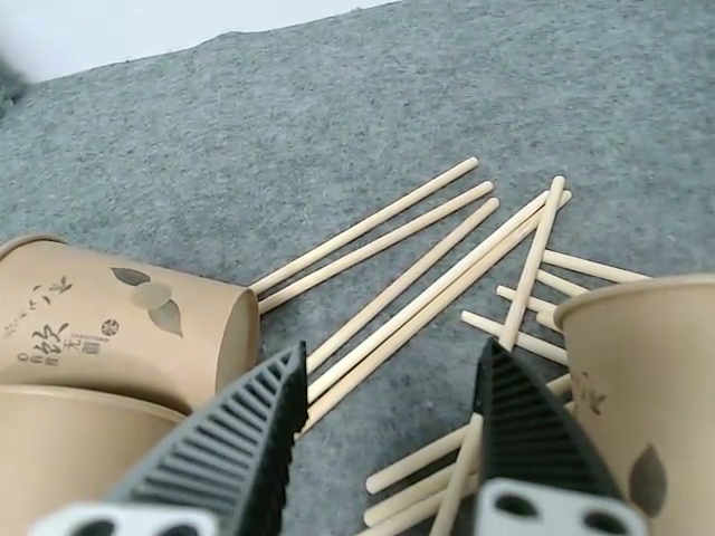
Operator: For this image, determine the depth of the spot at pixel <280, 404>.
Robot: 10.2 cm.
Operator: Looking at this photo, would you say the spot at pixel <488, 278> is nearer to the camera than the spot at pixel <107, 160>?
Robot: Yes.
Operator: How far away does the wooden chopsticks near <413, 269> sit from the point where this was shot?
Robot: 22.8 cm.
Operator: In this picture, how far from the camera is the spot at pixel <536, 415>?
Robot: 10.1 cm.
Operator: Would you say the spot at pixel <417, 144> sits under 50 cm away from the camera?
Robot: Yes.
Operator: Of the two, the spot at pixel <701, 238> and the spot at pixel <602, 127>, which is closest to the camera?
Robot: The spot at pixel <701, 238>.
